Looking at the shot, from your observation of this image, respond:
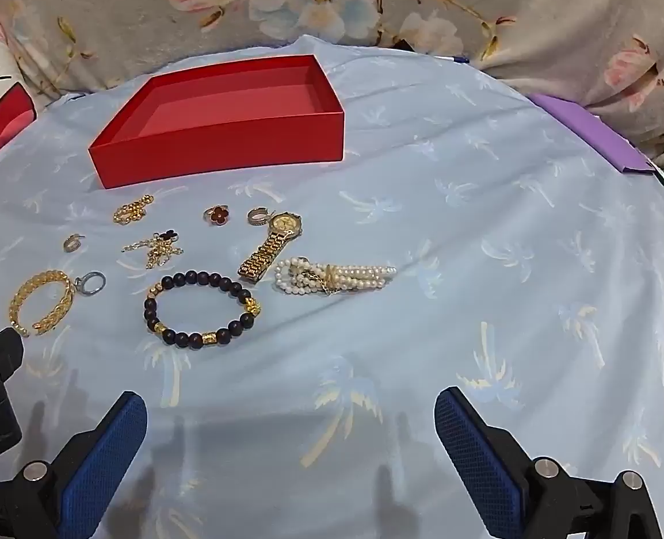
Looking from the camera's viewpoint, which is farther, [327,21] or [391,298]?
[327,21]

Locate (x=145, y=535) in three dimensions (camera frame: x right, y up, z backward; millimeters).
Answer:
(-79, -117, -108)

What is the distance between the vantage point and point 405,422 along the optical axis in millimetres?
157

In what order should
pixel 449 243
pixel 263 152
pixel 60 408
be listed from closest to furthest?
pixel 60 408
pixel 449 243
pixel 263 152

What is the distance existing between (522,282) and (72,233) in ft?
1.184

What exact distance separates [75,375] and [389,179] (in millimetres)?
281

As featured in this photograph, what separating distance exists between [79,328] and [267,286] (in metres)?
0.128

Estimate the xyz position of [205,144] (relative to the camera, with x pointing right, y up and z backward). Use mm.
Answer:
(-109, 113, -287)

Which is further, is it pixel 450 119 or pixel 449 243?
pixel 450 119

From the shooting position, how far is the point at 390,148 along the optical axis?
34.4cm

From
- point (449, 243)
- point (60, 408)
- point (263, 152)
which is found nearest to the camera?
point (60, 408)

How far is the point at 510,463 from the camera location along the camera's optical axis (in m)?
0.069

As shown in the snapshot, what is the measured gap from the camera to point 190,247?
0.782 ft

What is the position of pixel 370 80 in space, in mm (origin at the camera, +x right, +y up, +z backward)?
(63, 277, -468)

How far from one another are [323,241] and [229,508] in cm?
17.6

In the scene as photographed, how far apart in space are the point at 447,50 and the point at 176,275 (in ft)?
2.115

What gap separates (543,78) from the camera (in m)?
0.537

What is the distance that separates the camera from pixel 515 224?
0.875 feet

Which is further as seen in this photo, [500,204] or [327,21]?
[327,21]

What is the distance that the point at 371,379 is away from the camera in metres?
0.172

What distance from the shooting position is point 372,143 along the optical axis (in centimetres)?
35.3

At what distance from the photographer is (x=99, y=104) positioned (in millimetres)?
459

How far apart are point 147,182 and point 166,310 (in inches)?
6.66
